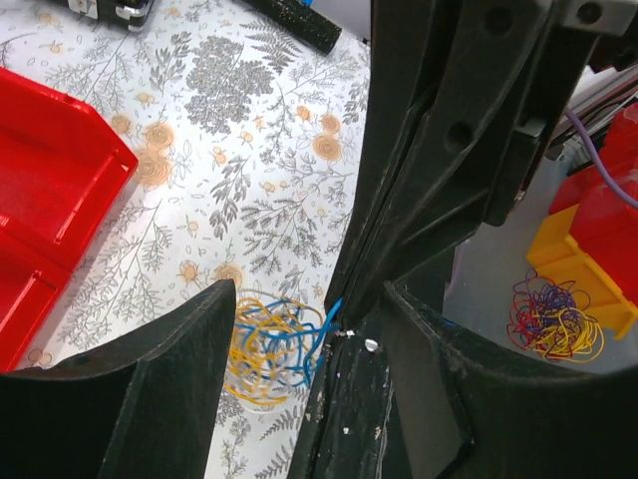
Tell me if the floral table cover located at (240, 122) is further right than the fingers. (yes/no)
No
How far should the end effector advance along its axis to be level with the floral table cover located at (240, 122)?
Close to 32.6 cm.
